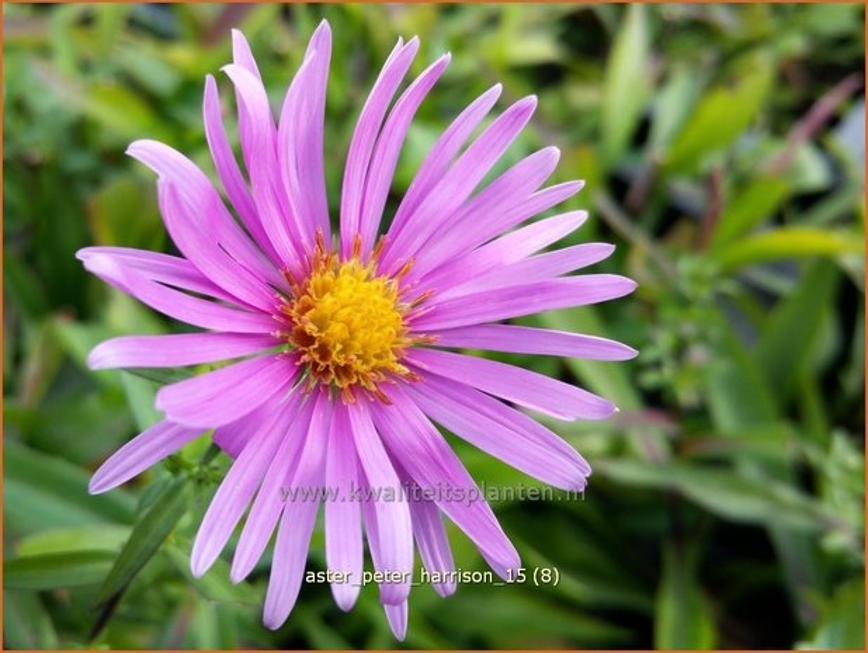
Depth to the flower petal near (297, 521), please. The depth of the flower petal near (297, 521) is 0.087 metres.
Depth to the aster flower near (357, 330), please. The depth of the aster flower near (357, 330) is 0.096 metres.
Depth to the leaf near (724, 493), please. The depth of the leaf near (724, 493) is 0.141 metres.
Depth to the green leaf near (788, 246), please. The depth of the green leaf near (788, 246) is 0.155 metres.
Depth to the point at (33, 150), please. The depth of the point at (33, 150) is 0.149 metres.
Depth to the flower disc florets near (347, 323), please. The depth of the flower disc florets near (347, 323) is 0.096 metres.
